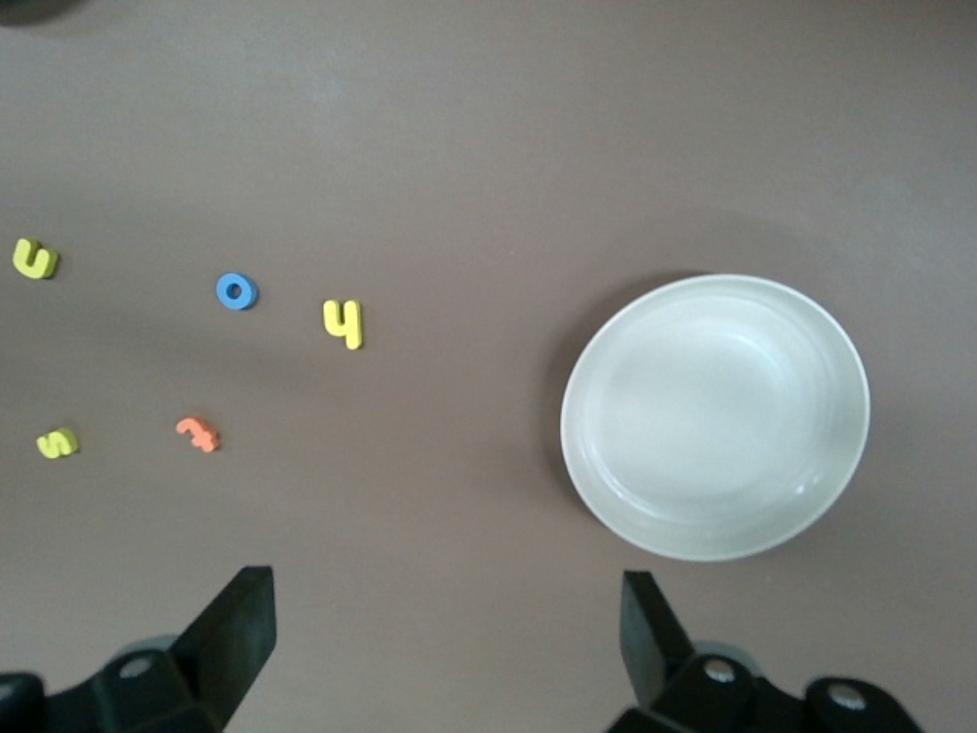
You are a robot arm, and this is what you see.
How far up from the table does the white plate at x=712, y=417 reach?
23 mm.

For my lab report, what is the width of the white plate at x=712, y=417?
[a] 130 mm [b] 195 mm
b

